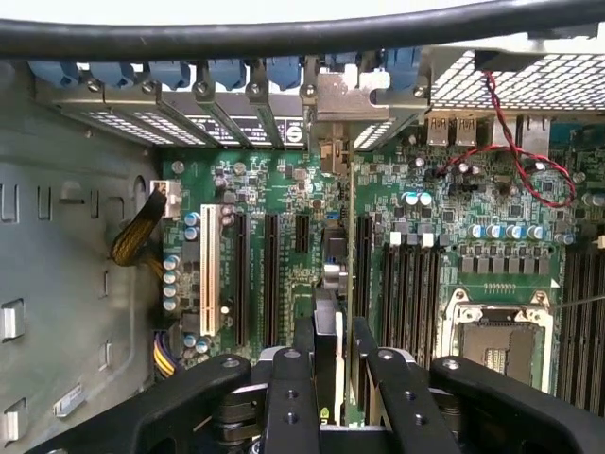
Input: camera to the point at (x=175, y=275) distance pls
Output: 251mm.
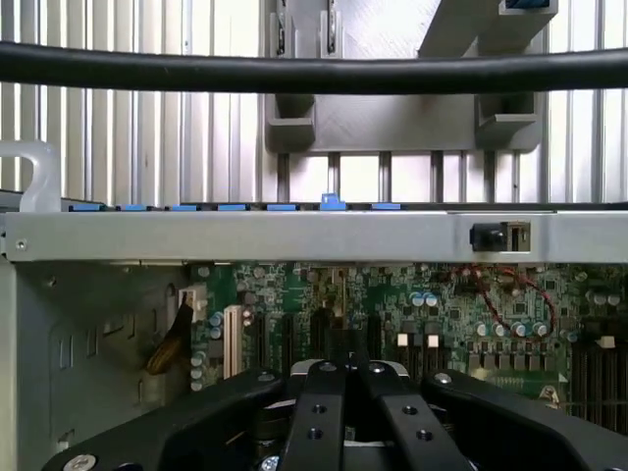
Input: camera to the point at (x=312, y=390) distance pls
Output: 100mm.
